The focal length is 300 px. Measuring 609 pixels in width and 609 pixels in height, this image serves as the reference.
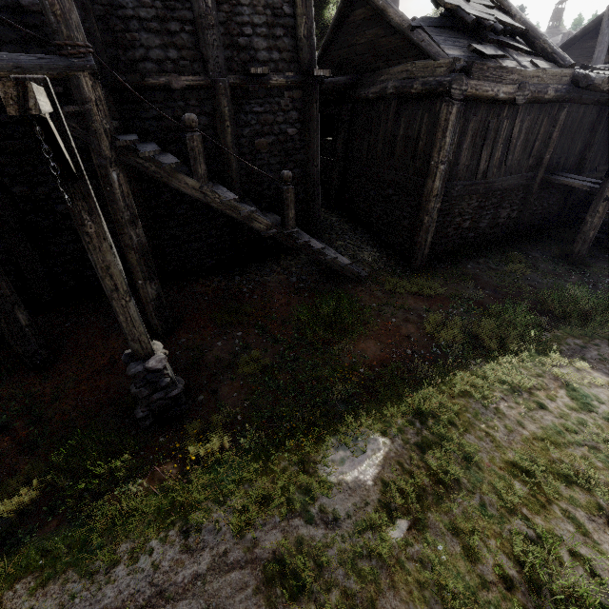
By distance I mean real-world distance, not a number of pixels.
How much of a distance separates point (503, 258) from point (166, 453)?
451 inches

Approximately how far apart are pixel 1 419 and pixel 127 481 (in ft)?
9.16

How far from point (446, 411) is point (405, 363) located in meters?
1.38

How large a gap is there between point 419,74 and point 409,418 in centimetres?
917

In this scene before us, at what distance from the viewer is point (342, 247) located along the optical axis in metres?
10.7

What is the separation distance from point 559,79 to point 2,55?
13.3 m

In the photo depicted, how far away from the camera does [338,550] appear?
3652mm

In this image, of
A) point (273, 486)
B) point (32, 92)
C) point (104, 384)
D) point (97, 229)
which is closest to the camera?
point (32, 92)

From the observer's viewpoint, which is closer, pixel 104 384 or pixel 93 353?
pixel 104 384

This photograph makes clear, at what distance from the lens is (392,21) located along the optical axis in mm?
8883

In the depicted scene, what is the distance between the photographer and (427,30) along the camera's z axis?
832 cm

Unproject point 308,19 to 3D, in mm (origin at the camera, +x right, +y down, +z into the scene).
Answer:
(104, -6892, 7363)

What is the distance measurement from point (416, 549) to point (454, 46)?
11.3 m

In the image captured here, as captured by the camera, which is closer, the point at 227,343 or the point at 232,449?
the point at 232,449

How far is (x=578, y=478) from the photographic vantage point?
441 cm

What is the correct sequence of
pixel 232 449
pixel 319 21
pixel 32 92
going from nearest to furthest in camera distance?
pixel 32 92, pixel 232 449, pixel 319 21

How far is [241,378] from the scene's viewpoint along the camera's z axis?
6.17 meters

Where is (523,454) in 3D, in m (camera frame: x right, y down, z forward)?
(3.39, 2.31, 4.70)

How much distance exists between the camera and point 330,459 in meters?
4.63

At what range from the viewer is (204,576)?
11.2 ft

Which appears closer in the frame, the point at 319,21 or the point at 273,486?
the point at 273,486

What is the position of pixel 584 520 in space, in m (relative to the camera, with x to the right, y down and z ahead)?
(3.65, 2.80, 3.96)

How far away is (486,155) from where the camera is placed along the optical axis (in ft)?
30.5
